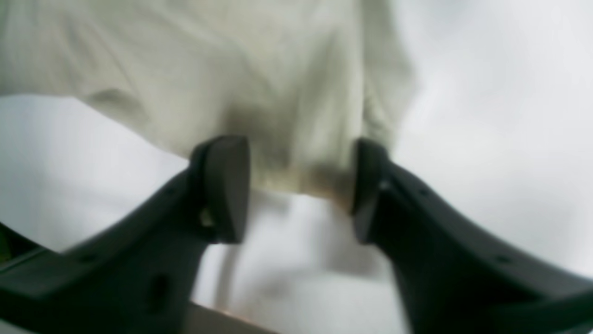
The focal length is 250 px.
> distance camera the surface at (190, 22)
a: 34.2 cm b: 12.9 cm c: 55.6 cm d: 21.0 cm
b
> distance camera the surface at (275, 261)
a: 17.2 cm b: 78.8 cm c: 168.8 cm d: 36.8 cm
a
> distance camera the surface at (285, 286)
a: 4.0 cm b: 17.4 cm c: 8.3 cm
b
> distance camera the surface at (432, 144)
a: 6.8 cm b: 9.7 cm c: 14.0 cm
c
> distance camera the surface at (250, 282)
a: 58.4 cm b: 32.4 cm c: 10.0 cm d: 18.0 cm
d
> distance camera the surface at (313, 27)
a: 11.7 cm b: 7.4 cm c: 4.7 cm d: 18.4 cm
a
> Give me the depth of the surface at (382, 35).
a: 8.5 cm b: 13.1 cm
b
> Distance between the surface at (313, 27) and the surface at (190, 22) please
a: 6.4 cm b: 28.3 cm c: 13.5 cm
a
